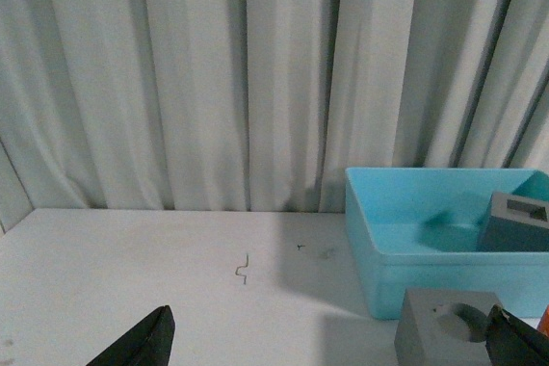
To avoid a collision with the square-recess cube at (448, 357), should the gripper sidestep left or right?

Left.

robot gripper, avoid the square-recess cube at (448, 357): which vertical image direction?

Up.

